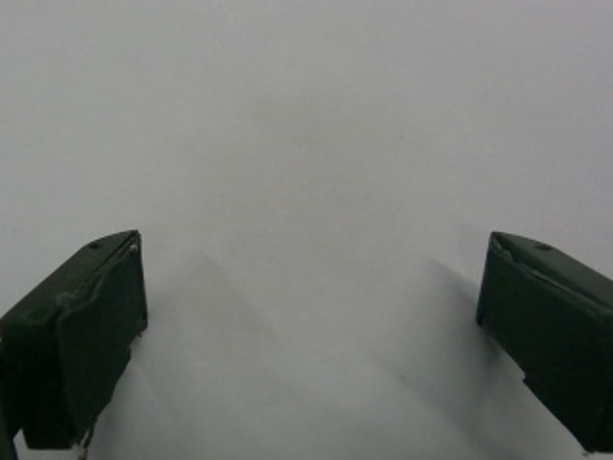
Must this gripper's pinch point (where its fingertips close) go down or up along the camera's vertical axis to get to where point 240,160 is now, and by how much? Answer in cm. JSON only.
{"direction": "up", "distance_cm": 2.7}

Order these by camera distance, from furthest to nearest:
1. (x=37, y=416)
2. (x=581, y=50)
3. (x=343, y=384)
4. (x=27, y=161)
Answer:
(x=581, y=50), (x=27, y=161), (x=343, y=384), (x=37, y=416)

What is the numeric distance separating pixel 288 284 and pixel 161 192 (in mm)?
46

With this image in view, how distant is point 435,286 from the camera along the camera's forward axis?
11.0 cm

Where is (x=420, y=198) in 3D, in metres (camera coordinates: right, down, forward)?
(0.033, -0.009, 0.123)

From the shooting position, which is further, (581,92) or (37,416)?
(581,92)

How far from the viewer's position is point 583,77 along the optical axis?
0.158 meters

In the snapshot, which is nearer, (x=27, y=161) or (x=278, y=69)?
(x=27, y=161)

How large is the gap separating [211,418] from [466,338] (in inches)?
2.49

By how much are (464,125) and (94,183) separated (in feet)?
0.383

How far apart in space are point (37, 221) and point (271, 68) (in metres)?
0.090

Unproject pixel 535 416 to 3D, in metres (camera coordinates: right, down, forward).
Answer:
(0.051, 0.042, 0.097)

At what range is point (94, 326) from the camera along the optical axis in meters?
0.066

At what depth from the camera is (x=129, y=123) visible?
0.420ft

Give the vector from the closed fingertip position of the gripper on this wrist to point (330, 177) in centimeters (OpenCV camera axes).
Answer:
(0.6, -2.2, 1.1)

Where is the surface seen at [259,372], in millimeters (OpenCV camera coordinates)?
(-11, 33, 96)

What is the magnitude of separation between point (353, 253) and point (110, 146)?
0.263 feet

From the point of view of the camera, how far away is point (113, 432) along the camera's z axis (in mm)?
87

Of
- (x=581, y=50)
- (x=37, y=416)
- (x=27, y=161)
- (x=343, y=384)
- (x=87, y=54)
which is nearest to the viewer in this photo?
(x=37, y=416)

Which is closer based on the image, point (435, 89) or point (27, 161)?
point (27, 161)

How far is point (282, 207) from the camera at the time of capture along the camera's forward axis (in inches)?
4.62

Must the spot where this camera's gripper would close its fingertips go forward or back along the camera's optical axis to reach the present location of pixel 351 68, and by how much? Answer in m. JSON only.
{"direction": "forward", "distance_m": 0.037}

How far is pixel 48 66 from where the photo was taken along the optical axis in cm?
13.7

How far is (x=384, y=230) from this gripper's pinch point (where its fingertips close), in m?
0.022

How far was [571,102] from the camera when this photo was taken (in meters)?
0.150

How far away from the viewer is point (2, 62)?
0.449 feet

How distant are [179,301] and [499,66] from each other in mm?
139
